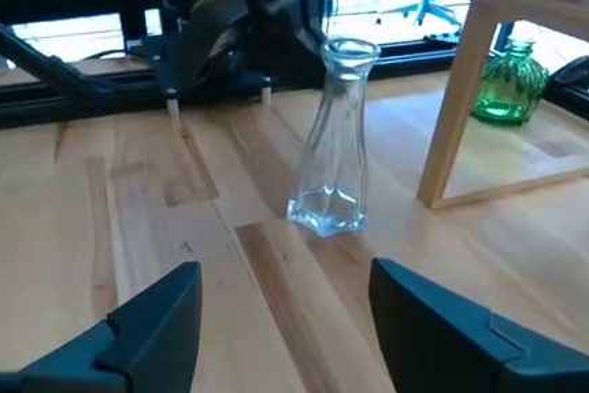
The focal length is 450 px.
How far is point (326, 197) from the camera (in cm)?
32.3
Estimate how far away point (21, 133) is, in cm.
45.2
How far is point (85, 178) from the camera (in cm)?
38.5
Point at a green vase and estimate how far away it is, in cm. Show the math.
Location: (515, 74)
Edge pixels: (499, 123), (526, 41)
Apparent span = sqrt((526 - 499)**2 + (123 - 41)**2) = 86 px
Real span ~ 8.2 cm
Distance from the camera = focal length * real span / apparent span = 450 * 8.2 / 86 = 42.9 cm
